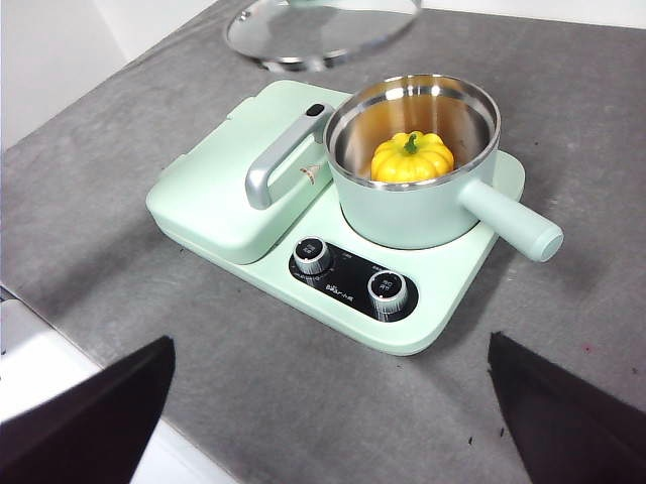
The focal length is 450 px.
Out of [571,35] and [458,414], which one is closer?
[458,414]

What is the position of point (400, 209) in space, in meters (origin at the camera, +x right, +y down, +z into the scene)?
(0.059, -0.027, 0.385)

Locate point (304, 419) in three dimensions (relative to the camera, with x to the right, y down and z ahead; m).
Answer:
(-0.024, 0.159, 0.403)

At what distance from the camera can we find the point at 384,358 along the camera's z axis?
16.70 inches

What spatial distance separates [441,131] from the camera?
1.470 feet

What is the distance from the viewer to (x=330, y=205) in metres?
0.48

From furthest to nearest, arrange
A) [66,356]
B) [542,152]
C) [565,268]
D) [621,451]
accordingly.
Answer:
1. [542,152]
2. [66,356]
3. [565,268]
4. [621,451]

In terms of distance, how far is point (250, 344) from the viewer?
46.1 centimetres

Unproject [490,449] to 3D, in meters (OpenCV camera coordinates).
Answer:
(0.125, 0.165, 0.361)

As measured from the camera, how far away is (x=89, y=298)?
54.3cm

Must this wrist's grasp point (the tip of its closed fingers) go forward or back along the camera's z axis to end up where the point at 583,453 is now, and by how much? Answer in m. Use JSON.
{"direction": "back", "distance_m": 0.040}

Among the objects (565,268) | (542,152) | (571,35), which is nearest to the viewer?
(565,268)

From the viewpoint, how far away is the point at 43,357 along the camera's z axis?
1.642 feet

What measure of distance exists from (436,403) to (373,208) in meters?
0.18

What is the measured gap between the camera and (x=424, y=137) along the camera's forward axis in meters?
0.45

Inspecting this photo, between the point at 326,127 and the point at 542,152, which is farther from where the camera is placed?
the point at 542,152

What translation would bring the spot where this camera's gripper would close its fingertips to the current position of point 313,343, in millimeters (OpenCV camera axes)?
(-18, 72, 325)

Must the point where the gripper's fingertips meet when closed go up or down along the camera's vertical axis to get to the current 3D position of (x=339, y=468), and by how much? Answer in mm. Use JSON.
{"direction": "down", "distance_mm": 157}

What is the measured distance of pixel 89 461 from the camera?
0.09m

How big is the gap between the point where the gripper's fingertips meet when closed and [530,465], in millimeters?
53

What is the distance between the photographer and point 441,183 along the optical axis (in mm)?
362

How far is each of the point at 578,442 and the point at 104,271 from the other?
582mm

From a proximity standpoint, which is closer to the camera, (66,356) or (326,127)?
(326,127)

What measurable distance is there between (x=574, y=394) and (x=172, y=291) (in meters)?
0.49

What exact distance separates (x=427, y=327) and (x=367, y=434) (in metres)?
0.10

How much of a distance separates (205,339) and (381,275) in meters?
0.20

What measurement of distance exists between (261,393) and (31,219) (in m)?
0.47
